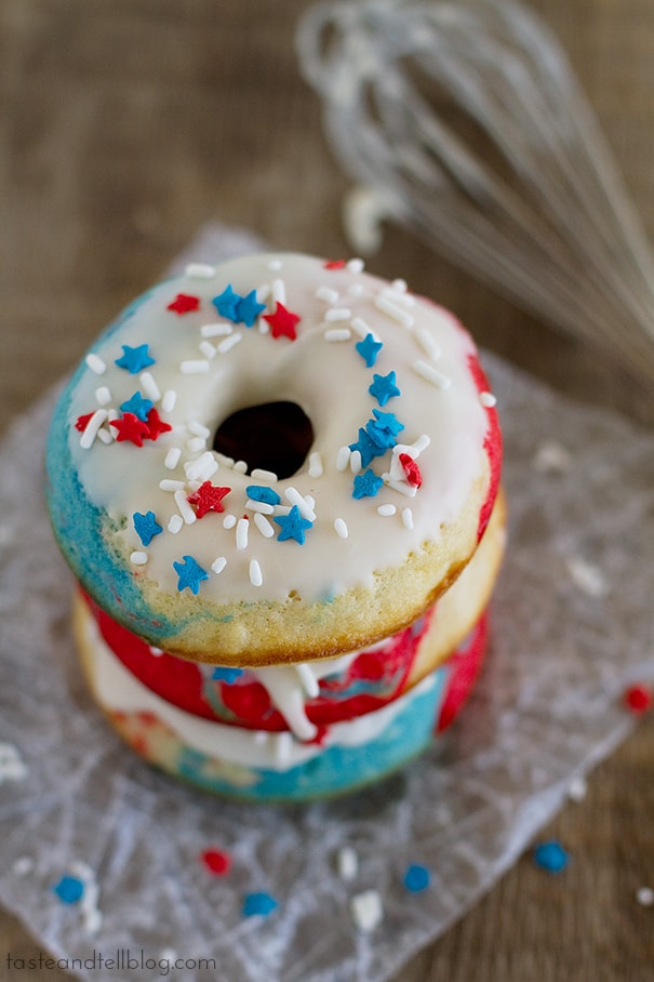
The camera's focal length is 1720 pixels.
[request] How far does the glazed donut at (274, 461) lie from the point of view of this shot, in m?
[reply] Approx. 0.323 meters
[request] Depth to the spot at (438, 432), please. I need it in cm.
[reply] Approx. 29.9 centimeters
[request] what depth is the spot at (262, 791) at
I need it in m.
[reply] Approx. 0.347 meters
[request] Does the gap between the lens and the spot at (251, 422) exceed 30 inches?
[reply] No
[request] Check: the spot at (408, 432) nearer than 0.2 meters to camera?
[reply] No
